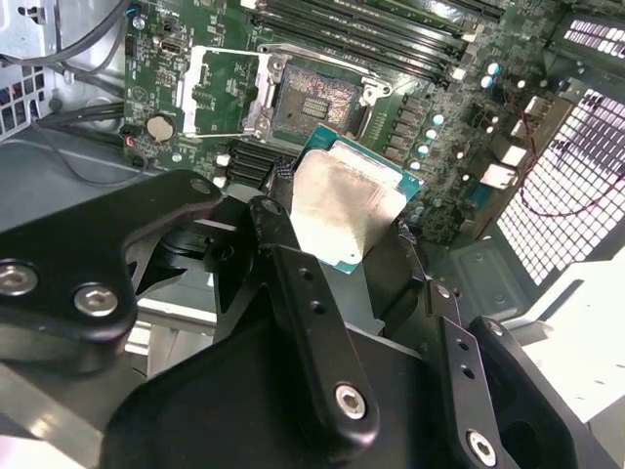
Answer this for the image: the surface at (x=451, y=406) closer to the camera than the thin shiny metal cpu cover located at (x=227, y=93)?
Yes.

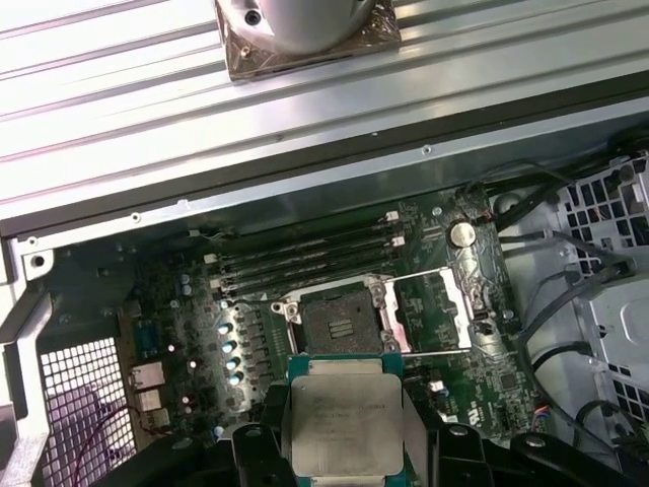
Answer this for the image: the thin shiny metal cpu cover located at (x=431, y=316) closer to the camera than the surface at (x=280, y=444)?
No.

